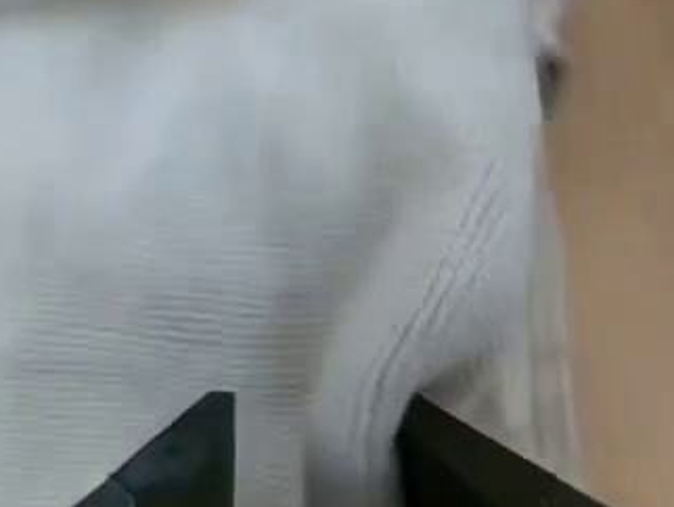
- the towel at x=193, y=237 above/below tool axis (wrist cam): 1.6 centimeters up
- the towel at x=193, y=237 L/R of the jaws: left
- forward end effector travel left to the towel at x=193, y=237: 4.5 centimeters
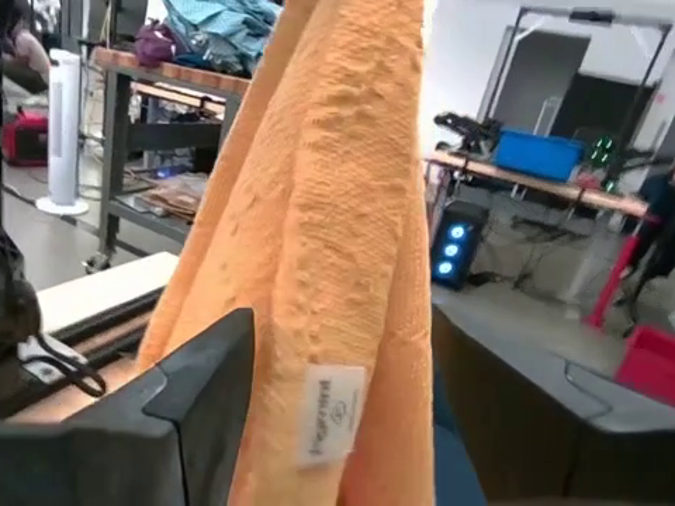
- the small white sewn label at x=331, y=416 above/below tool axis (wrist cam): 2.5 centimeters down
